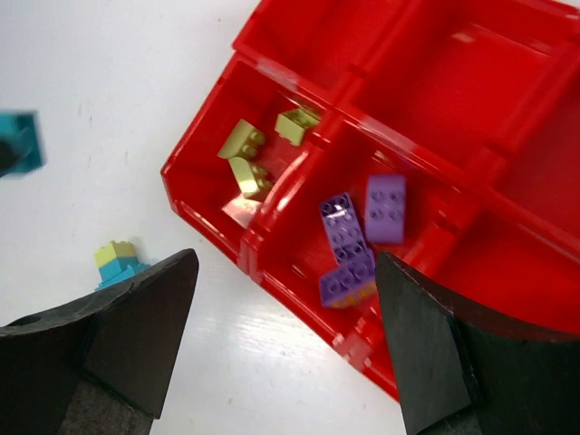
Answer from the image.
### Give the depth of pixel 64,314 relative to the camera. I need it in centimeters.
8.3 centimeters.

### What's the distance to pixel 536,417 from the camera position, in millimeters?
53 millimeters.

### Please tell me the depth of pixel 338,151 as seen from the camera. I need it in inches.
12.3 inches.

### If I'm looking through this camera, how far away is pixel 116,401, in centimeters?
8.6 centimeters.

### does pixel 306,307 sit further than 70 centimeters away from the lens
No.

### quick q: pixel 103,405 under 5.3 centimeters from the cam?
No.

